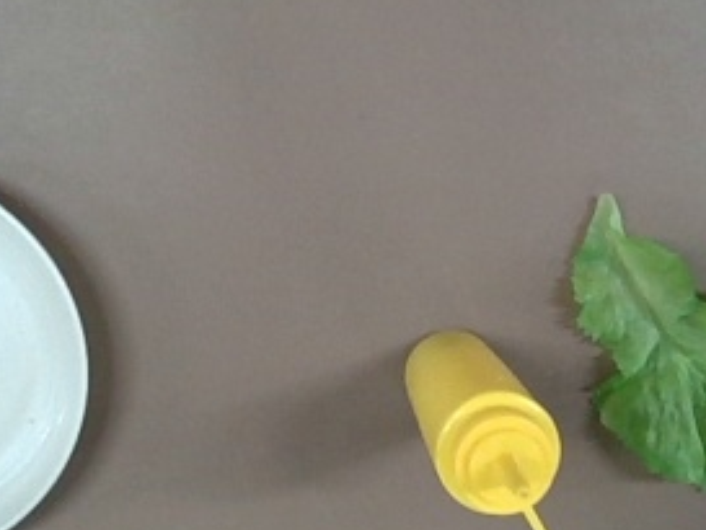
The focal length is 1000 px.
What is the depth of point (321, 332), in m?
0.506
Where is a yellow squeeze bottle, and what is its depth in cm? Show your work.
Position in the image: (490, 435)
Endpoints: (478, 511), (560, 439)
Apparent size = √((560 − 478)² + (511 − 439)²) = 109 px
Physical size ≈ 4.0 cm
Depth = focal length × physical size / apparent size = 1000 × 4.0 / 109 = 36.7 cm
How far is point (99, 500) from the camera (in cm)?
51.0
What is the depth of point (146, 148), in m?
0.491
